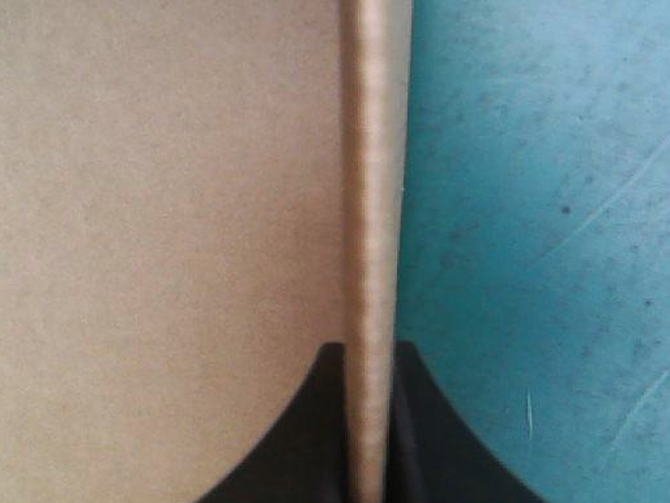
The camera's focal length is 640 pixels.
Checking: how far is the point at x=126, y=103 from my camera right now? No need to be exact. Answer in a sentence.

The z-distance from the camera to the point at x=126, y=103 is 0.18 metres.

Determine whether the point at x=661, y=384 is located at a distance greater than 0.09 metres from the camera.

Yes.

What's the camera depth reading for the point at x=148, y=62? No need to be exact. Answer in a sentence.

The camera sees the point at x=148, y=62 at a depth of 0.17 metres.

What depth would a depth sensor at the camera report for the point at x=506, y=276? No need to be exact. Answer in a sentence.

The camera is separated from the point at x=506, y=276 by 0.18 metres.

How far is the point at x=150, y=64 from where the picture was taken? No need to be exact. Answer in a sentence.

From where the picture was taken, the point at x=150, y=64 is about 0.17 metres away.

How much distance separates the camera from the point at x=627, y=278? No need to be exact. Answer in a sentence.

The distance from the camera to the point at x=627, y=278 is 0.17 metres.

